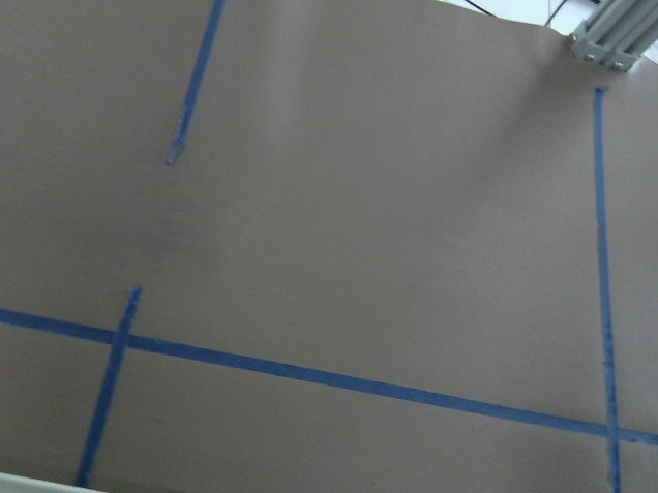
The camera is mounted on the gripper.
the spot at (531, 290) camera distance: 42.8 centimeters
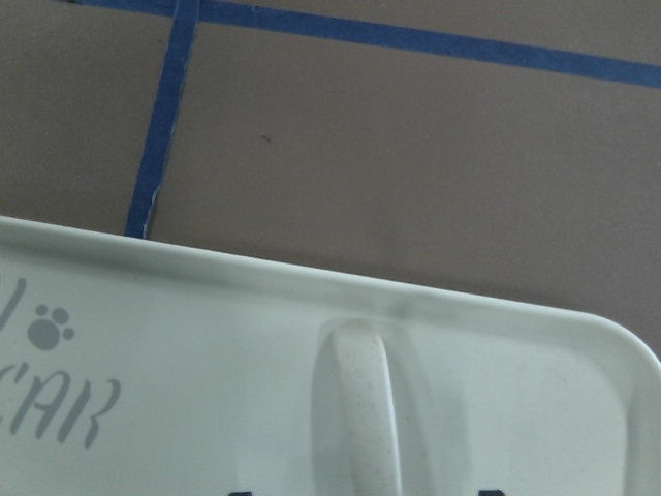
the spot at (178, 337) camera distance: 17.2 centimeters
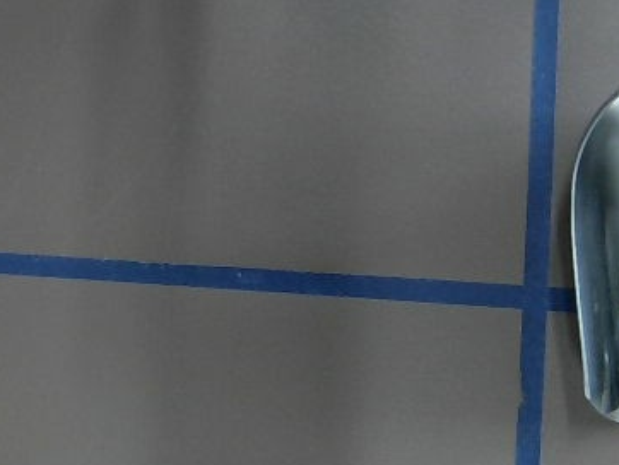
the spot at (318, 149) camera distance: 35.3 centimeters
